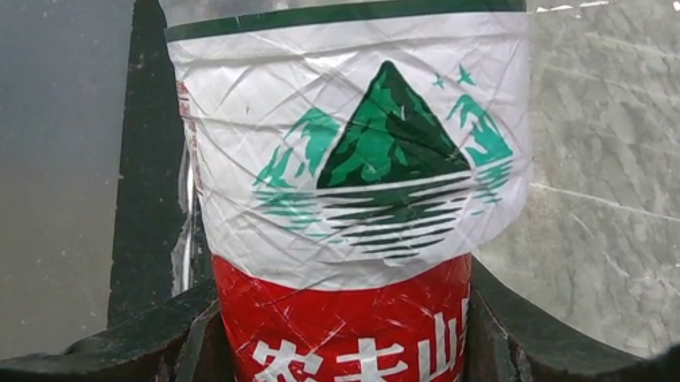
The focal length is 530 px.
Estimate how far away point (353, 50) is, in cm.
6.7
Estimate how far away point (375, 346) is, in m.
0.08
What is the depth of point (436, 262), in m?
0.08
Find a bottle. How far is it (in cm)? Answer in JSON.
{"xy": [349, 59], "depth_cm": 6.7}
